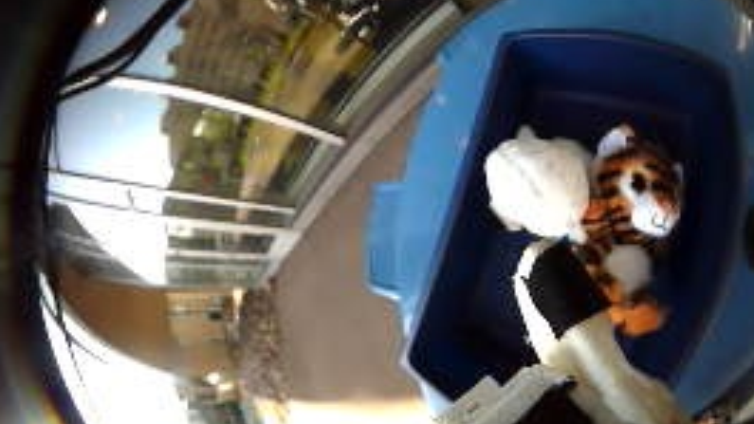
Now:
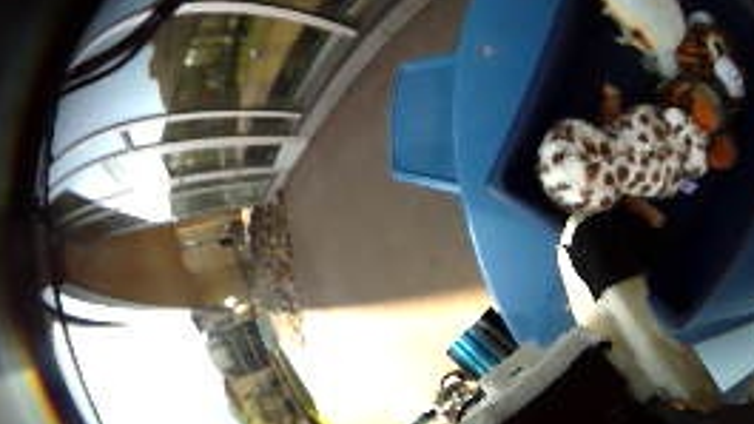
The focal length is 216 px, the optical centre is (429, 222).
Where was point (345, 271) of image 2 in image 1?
[333, 367]
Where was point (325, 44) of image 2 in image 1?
[319, 146]
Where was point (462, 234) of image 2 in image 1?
hidden
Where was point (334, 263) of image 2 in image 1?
[321, 357]
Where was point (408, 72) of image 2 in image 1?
[384, 190]
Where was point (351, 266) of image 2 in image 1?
[338, 362]
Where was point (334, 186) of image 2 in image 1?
[323, 281]
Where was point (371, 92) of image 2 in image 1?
[359, 195]
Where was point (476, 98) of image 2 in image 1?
[413, 255]
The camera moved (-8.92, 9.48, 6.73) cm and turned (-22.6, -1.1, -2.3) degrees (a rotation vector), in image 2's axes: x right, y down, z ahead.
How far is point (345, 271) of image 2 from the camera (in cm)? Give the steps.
In image 1: (333, 367)
Lens distortion: too large to triangulate
Estimated depth ≈ 224.7 cm
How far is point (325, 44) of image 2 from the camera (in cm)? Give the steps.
In image 1: (319, 146)
Lens distortion: too large to triangulate
Estimated depth ≈ 127.1 cm
